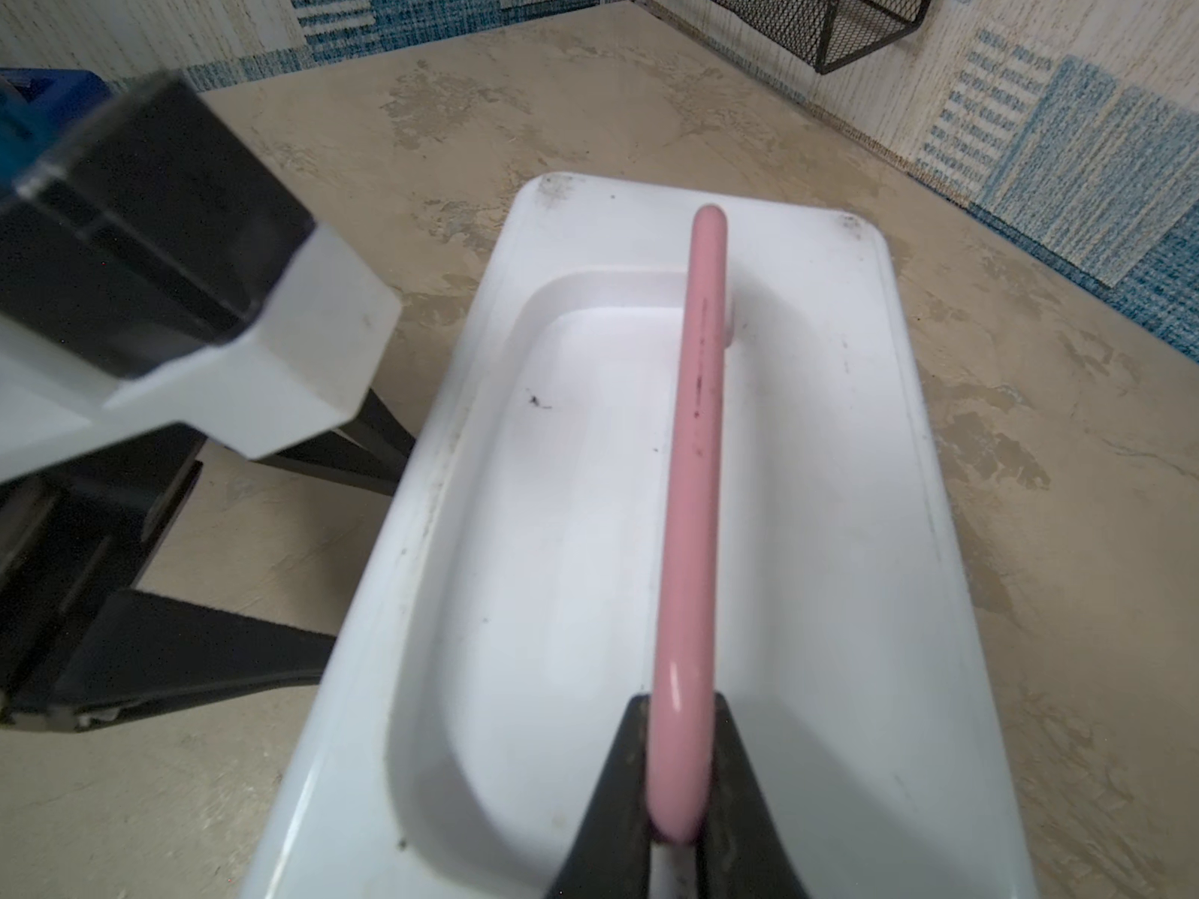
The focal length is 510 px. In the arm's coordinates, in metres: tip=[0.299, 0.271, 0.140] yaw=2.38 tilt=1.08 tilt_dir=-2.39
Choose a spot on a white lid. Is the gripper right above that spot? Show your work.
White lid: at (572, 544)
Going straight down, the gripper lands at: (670, 732)
Error right in the picture ~ -0.022 m
Error up in the picture ~ 0.039 m
Picture right, in the arm's axes = (cos(yaw), sin(yaw)) = (cos(2.38), sin(2.38)) = (-0.724, 0.690)
Picture up, in the arm's axes = (-sin(yaw), cos(yaw)) = (-0.690, -0.724)
Move = error right * picture right + error up * picture up = -0.022 * (-0.724, 0.690) + 0.039 * (-0.690, -0.724) = (-0.011, -0.043) m
Goal = tip + move = (0.299, 0.271) + (-0.011, -0.043) = (0.288, 0.228) m
Distance to move = sqrt((-0.011)**2 + (-0.043)**2) = 0.044 m
Lined up (within 0.02 m)? 0.044 >= 0.02, so no
